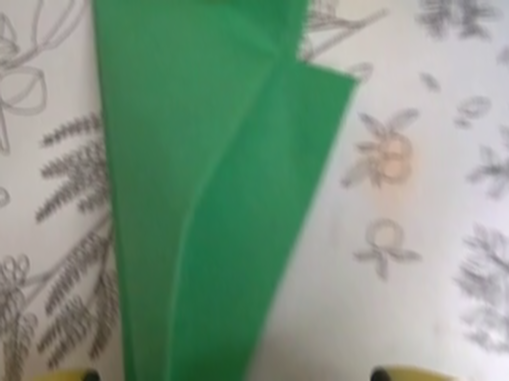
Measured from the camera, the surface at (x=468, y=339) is 113 mm away.
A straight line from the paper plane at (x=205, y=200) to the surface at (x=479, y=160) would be 53 mm long.
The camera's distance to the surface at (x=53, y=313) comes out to 107 mm.
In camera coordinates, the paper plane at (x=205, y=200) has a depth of 110 mm.
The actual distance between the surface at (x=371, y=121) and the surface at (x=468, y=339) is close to 43 mm.
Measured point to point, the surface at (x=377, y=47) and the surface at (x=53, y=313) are 78 mm apart.
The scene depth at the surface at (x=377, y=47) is 119 mm.
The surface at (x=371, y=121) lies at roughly 117 mm from the camera.
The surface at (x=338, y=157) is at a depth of 116 mm.
